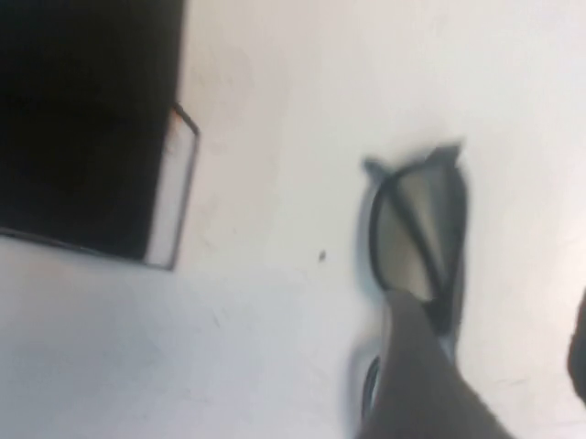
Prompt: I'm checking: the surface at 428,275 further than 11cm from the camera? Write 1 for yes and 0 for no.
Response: 1

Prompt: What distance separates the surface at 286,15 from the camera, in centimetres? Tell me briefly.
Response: It's 28cm away.

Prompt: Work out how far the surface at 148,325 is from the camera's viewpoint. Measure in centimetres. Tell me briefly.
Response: I'd estimate 27cm.

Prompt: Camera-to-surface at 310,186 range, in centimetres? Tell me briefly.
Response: About 27cm from the camera.

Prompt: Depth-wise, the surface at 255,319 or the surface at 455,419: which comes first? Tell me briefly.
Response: The surface at 455,419 sits closer.

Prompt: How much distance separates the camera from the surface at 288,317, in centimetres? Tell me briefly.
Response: Depth: 27cm.

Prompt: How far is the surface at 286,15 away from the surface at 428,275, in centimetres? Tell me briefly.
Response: Straight line: 15cm.

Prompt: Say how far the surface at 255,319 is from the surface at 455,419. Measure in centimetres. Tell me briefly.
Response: ~20cm

